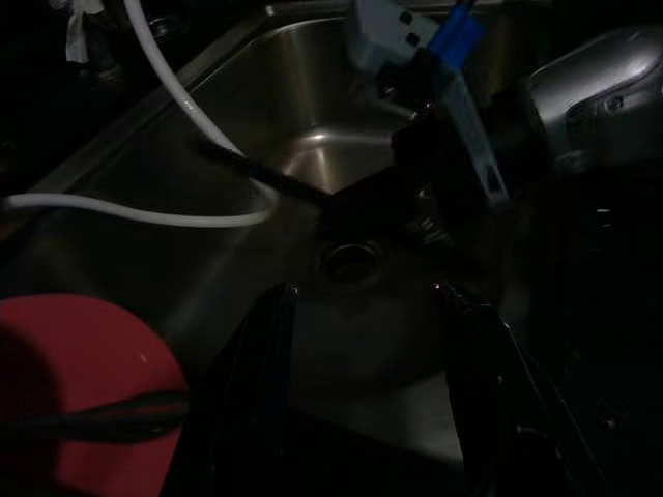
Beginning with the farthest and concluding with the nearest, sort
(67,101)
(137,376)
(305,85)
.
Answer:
(305,85)
(67,101)
(137,376)

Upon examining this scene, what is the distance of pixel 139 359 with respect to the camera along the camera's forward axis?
0.181 metres

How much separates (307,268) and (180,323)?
6.18 inches

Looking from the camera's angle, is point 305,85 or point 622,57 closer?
point 622,57

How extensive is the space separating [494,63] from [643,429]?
1.564ft

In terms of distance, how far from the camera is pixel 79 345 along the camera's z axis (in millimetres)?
194

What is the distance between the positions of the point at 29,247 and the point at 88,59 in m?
0.214

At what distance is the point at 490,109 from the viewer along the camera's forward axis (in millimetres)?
208

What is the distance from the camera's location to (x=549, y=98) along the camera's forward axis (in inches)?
7.48

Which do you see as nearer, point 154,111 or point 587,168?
point 587,168

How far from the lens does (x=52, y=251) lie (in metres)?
0.329

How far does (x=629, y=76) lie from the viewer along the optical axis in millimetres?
176

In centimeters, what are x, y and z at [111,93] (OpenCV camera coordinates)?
(-22.3, -15.3, 42.3)

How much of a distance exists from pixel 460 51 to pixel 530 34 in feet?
1.318

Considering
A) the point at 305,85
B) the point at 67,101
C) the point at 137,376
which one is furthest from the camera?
the point at 305,85

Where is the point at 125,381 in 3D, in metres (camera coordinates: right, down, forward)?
(-0.088, 0.058, 0.178)

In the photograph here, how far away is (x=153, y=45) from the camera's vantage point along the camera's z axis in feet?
1.025

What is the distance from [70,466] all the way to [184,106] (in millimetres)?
244

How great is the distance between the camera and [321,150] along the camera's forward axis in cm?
64.4

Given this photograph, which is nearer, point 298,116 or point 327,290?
point 327,290

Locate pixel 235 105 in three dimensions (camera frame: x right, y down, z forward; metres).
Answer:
(-0.121, -0.175, 0.523)

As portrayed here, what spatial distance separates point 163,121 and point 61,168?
0.371 ft

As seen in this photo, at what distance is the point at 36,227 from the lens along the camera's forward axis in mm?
326
